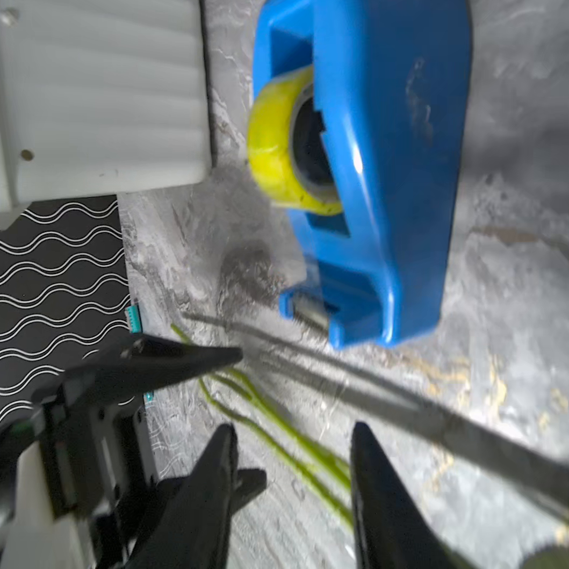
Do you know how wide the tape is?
Around 2 cm
